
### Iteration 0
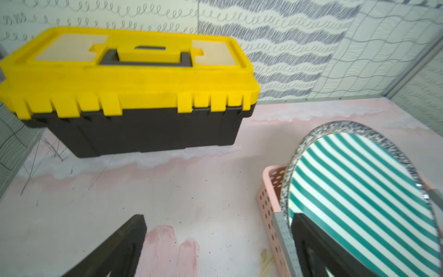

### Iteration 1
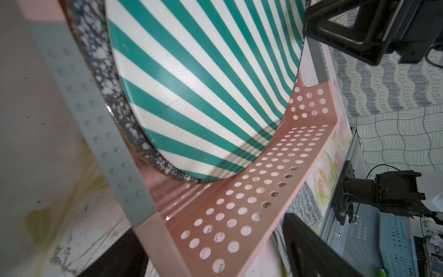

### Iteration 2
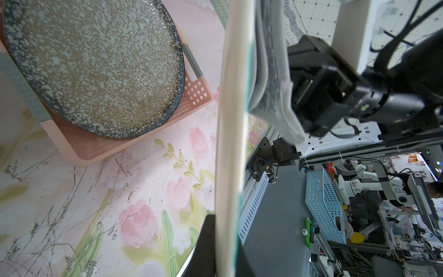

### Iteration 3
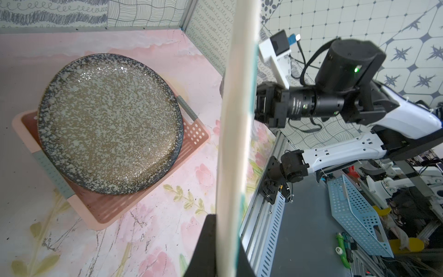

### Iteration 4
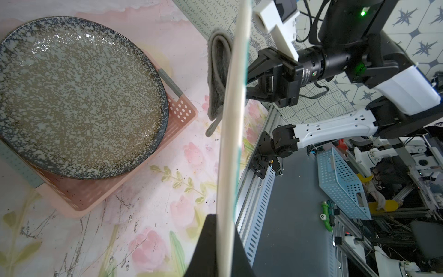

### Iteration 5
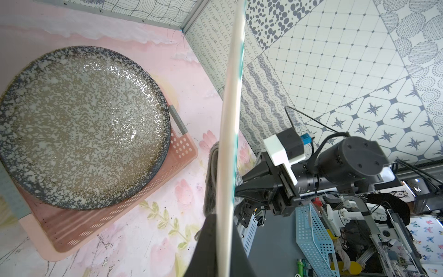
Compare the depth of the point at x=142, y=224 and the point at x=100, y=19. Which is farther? the point at x=100, y=19
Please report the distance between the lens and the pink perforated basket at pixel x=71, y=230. about 0.255 m
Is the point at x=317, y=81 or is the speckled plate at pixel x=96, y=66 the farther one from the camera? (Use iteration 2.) the speckled plate at pixel x=96, y=66
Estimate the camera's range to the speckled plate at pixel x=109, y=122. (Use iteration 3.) about 0.316 m
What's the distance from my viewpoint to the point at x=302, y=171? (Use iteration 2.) about 0.830 m
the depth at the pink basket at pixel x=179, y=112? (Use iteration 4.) about 0.423 m
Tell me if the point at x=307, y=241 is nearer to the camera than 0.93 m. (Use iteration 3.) yes
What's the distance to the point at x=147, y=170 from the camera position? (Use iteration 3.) about 0.365 m
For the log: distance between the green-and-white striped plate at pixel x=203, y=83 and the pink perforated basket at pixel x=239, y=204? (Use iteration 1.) about 0.109 m
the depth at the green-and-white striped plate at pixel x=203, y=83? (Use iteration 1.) about 0.126 m
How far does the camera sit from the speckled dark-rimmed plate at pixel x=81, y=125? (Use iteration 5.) about 0.266 m
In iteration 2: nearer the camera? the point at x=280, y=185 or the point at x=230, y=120 the point at x=230, y=120
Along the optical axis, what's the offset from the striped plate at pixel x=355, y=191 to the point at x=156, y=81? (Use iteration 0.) about -0.036 m
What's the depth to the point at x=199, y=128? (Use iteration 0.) about 0.308 m
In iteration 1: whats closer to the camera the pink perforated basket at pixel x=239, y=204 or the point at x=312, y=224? the pink perforated basket at pixel x=239, y=204
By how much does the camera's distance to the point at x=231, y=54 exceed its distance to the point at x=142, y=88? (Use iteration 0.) about 0.074 m
